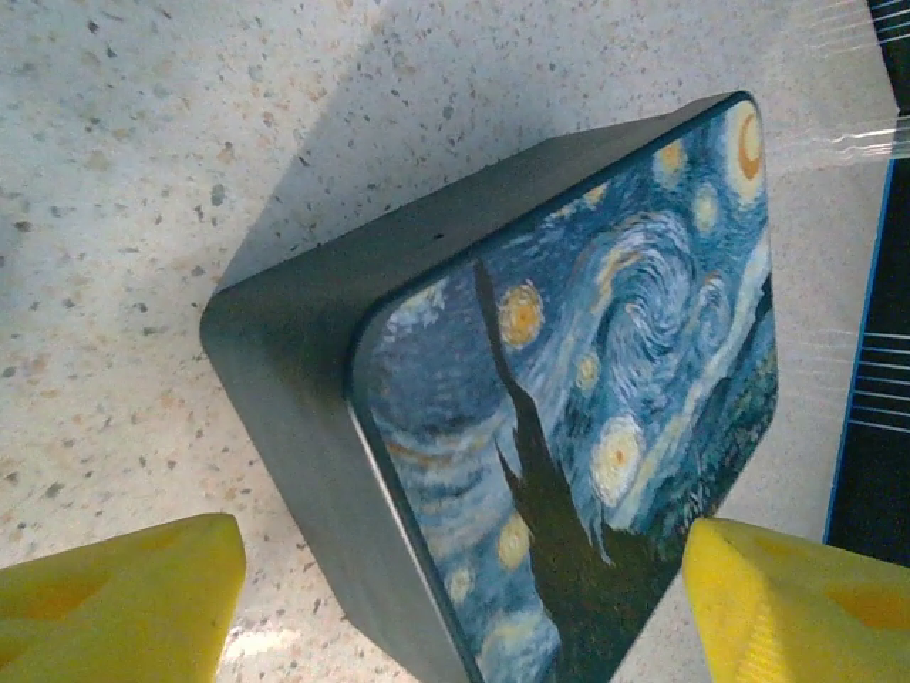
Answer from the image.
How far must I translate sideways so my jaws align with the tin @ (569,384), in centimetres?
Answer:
Right: 2.3 centimetres
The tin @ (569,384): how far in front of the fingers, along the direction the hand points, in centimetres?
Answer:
3.7 centimetres
